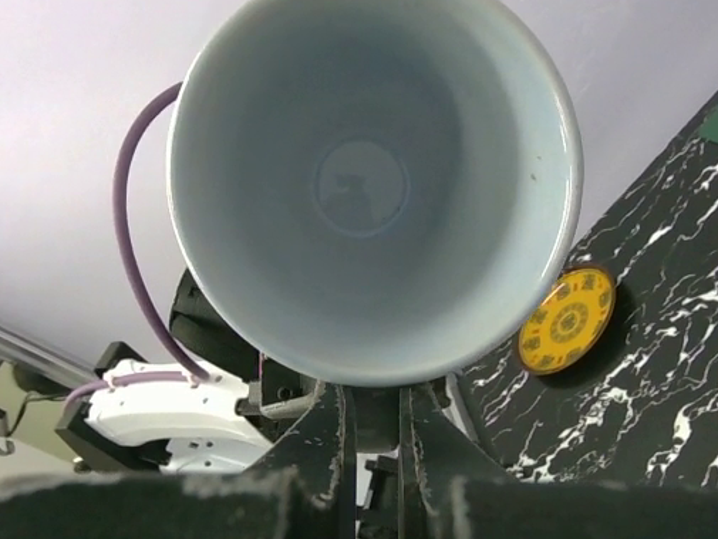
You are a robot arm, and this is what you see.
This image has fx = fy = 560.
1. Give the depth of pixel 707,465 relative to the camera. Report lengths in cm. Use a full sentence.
Measured from the camera, pixel 707,465 is 41cm away.
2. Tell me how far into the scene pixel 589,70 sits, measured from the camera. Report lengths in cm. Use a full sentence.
In camera coordinates, pixel 589,70 has a depth of 68cm.
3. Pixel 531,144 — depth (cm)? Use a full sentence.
Looking through the camera, pixel 531,144 is about 13cm away.
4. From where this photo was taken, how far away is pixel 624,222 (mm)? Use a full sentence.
The depth of pixel 624,222 is 667mm.
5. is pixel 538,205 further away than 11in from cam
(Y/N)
N
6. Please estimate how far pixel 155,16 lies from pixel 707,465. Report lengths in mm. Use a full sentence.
Between pixel 155,16 and pixel 707,465, the distance is 693mm.
